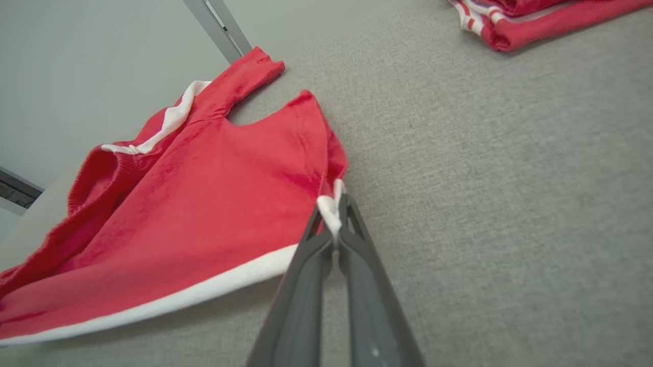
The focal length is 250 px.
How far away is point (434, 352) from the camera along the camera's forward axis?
97mm

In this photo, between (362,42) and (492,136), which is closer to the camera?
(492,136)

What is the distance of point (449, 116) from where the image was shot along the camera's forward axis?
155mm

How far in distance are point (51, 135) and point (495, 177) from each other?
1.19 m

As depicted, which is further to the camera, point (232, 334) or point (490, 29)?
point (490, 29)

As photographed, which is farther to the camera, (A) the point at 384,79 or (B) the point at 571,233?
(A) the point at 384,79

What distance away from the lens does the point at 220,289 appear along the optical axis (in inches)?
4.71

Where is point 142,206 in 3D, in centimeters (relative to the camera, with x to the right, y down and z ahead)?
(-15.2, 2.0, 20.1)

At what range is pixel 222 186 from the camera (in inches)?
7.39

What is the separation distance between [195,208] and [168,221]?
23 mm

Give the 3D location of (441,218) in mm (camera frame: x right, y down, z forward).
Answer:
(55, 18, 123)

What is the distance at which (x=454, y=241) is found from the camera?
115mm

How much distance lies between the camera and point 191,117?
270 millimetres

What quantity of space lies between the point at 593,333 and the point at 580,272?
0.84 inches

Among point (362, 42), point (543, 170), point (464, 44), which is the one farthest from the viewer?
point (362, 42)

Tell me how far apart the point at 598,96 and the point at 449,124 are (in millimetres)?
75

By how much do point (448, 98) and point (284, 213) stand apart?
13.0 cm

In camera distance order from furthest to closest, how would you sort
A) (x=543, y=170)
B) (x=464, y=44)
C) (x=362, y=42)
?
(x=362, y=42)
(x=464, y=44)
(x=543, y=170)

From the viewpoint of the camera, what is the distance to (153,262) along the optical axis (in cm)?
14.7

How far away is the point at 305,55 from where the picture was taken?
0.994 ft

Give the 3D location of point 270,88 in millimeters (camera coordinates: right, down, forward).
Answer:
(-63, -103, 276)

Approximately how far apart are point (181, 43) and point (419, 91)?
683 millimetres

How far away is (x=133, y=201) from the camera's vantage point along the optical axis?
7.94 inches
